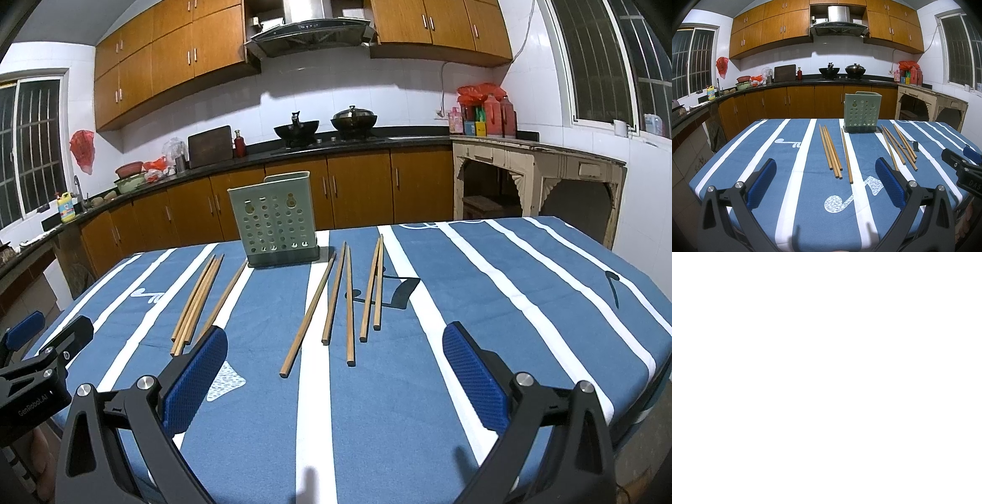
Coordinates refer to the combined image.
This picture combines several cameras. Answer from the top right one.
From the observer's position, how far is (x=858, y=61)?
181.5cm

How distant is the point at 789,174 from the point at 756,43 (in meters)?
2.162

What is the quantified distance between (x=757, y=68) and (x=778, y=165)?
2.402m

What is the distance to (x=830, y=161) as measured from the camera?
0.290m

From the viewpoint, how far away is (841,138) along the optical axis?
0.404m

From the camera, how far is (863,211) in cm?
16.1

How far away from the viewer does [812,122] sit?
0.531m

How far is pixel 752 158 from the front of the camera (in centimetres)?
28.7

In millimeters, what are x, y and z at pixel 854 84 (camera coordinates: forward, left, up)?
(1455, -353, 540)

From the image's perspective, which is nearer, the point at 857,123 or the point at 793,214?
the point at 793,214

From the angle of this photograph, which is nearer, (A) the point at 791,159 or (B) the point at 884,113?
(A) the point at 791,159

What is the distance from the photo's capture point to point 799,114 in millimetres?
1653

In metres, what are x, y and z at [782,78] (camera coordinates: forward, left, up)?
(1.904, 0.794, 0.866)

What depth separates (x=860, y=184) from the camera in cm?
22.2

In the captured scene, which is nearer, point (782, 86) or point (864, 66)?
point (782, 86)

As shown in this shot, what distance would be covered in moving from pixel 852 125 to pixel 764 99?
61.73 inches

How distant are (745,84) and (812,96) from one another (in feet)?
4.507
